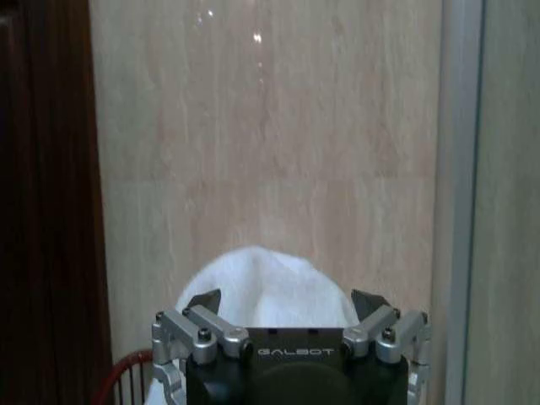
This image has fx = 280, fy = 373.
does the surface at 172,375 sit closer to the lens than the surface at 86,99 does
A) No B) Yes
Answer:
B
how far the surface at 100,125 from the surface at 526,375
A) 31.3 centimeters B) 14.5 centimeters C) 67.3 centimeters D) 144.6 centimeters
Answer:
C
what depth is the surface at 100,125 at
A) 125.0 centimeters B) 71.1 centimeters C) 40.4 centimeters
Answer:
C
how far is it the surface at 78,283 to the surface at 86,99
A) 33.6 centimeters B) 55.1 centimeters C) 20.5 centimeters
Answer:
C
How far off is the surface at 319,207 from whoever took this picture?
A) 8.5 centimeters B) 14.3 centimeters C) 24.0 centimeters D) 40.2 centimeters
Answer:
D
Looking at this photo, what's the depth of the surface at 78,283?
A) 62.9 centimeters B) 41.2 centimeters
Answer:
B
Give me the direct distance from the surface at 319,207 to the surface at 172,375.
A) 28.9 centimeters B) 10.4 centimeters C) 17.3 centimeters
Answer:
A
